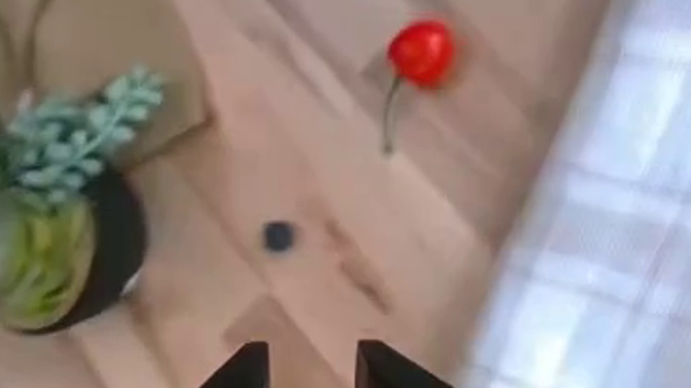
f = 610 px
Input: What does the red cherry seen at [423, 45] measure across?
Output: It measures about 2.4 centimeters.
